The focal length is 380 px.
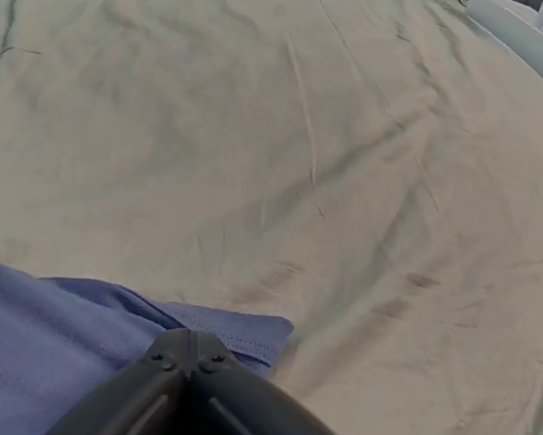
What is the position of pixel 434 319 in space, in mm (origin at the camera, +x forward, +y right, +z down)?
(166, 76, 47)

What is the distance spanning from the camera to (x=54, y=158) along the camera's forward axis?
0.559 feet

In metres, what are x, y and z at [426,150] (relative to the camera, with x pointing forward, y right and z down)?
(0.257, 0.111, -0.044)

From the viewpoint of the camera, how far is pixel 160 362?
8.5 centimetres

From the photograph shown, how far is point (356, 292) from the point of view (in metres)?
0.166

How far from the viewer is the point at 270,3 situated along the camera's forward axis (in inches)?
15.90

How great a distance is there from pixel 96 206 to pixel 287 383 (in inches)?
4.35

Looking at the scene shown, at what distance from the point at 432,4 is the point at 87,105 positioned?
67.6 cm

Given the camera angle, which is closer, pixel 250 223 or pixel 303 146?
pixel 250 223

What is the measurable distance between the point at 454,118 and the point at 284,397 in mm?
300

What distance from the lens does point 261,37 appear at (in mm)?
323

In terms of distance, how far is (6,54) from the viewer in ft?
0.731

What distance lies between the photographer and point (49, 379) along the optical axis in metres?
0.094

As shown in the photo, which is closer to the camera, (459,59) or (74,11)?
(74,11)

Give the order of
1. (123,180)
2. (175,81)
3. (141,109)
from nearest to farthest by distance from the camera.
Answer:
(123,180) → (141,109) → (175,81)

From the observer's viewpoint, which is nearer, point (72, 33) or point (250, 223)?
point (250, 223)

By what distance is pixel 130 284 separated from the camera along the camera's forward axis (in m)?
0.141

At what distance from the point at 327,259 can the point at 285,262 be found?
0.067 feet

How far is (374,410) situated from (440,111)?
0.846 feet

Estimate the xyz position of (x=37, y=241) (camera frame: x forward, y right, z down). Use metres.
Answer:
(0.139, -0.097, 0.012)

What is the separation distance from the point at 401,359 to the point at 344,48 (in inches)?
11.70

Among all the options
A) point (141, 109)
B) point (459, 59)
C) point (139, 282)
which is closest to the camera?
point (139, 282)

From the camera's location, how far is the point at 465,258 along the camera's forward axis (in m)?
0.197
